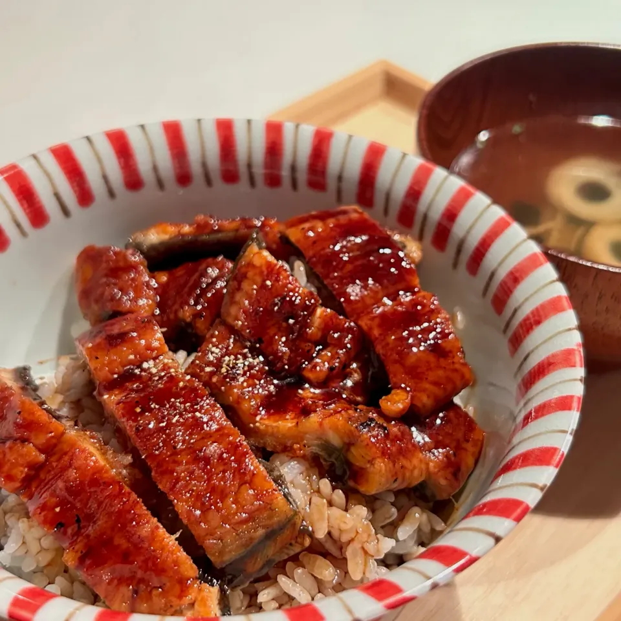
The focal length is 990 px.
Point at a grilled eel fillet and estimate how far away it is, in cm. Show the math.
Position in the image: (337, 423)
Opposite edges: (189, 366), (466, 475)
Size in pixels = √((466 − 189)² + (475 − 366)²) = 298 px
True size ≈ 8.0 cm
Distance = focal length × true size / size in pixels = 990 × 8.0 / 298 = 26.6 cm
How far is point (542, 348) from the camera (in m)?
0.266
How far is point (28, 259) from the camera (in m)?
0.307
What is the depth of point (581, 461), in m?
0.320
